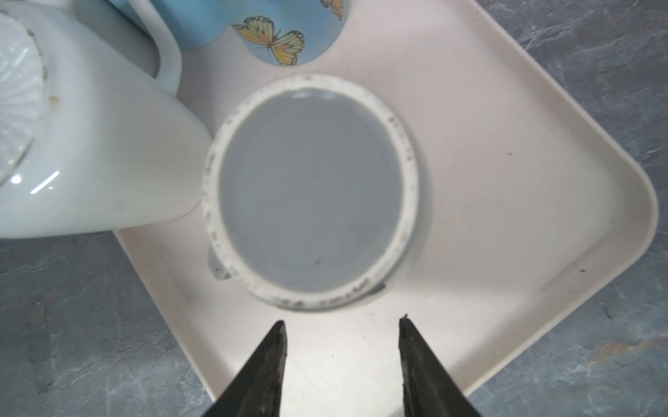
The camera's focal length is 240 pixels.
* **claw tip to the butterfly mug distance:** 0.15 m
* **the tray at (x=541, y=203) horizontal offset from tool tip:** right 0.12 m
* **TCP approach offset of the tray:** 0.06 m
